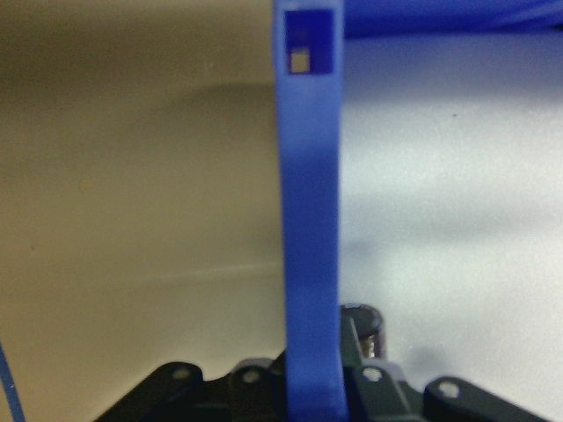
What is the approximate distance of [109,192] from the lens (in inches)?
10.51

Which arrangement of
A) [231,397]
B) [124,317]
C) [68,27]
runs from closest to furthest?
[231,397], [68,27], [124,317]

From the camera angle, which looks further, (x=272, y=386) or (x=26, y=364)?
(x=26, y=364)

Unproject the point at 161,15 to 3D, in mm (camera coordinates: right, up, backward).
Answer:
(-72, 114, -236)

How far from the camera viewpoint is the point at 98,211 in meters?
0.27

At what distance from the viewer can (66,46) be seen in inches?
9.38

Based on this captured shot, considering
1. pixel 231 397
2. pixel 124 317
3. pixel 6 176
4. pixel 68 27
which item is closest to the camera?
pixel 231 397

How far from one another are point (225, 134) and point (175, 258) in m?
0.09

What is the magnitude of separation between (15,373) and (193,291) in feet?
0.50

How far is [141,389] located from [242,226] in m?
0.18

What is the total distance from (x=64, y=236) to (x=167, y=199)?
0.07 meters

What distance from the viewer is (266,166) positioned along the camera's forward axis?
268 millimetres

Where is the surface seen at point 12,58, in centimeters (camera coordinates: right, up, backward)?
(-16.1, 9.0, -23.9)

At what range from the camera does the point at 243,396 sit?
103 millimetres

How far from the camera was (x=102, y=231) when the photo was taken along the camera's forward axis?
275 mm

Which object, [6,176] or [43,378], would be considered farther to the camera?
[43,378]

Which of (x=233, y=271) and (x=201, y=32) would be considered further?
(x=233, y=271)

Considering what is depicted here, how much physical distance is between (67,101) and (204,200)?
0.335ft

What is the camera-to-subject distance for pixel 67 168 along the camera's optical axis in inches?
10.26

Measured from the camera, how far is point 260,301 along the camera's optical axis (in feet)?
0.97

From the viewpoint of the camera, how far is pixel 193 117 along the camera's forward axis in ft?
0.84

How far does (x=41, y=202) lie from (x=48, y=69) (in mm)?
85

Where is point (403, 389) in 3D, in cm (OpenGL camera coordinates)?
(3.1, -4.7, -10.8)
